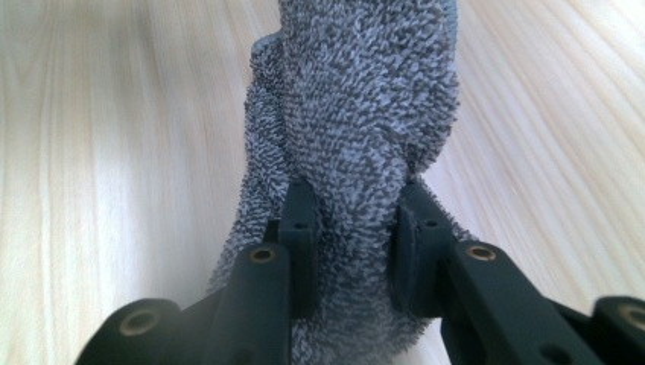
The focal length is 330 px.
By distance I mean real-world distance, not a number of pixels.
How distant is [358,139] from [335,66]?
18 millimetres

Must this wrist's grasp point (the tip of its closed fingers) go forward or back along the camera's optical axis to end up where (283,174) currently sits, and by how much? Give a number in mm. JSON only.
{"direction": "back", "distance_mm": 19}

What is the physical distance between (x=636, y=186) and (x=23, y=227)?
275 millimetres

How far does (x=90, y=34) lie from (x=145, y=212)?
0.126m

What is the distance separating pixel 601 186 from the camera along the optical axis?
14.0cm

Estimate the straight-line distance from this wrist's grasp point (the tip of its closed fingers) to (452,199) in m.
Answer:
0.057

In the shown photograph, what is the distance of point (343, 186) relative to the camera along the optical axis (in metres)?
0.078

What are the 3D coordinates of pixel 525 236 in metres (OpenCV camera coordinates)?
(0.084, 0.022, 0.135)

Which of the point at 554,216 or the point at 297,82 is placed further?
the point at 554,216

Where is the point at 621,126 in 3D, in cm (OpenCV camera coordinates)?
(13.6, -2.5, 14.9)

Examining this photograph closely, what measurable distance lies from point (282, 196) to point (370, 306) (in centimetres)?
3.6

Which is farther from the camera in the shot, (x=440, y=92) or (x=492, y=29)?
(x=492, y=29)

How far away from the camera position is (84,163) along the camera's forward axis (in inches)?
6.51

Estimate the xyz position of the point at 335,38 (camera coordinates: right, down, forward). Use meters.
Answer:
(0.003, -0.033, 0.077)

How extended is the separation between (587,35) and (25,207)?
0.293 m

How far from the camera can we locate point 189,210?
15.1 centimetres

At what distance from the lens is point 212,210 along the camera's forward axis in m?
0.150

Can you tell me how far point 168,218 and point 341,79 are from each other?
0.113 meters

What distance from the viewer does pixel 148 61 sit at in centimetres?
18.6

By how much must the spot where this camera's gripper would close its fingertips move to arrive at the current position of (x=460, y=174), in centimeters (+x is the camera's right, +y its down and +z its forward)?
(5.3, -1.0, 3.4)

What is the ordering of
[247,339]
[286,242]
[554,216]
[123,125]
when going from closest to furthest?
[247,339] < [286,242] < [554,216] < [123,125]

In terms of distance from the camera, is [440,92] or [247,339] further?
[440,92]

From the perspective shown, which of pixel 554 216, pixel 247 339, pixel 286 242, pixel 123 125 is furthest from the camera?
pixel 123 125

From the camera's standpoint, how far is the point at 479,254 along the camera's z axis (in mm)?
66

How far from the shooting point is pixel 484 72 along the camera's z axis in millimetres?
165

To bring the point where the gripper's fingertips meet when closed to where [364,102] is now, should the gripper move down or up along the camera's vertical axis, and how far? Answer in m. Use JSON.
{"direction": "up", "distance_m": 0.025}

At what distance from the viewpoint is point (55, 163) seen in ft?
0.547
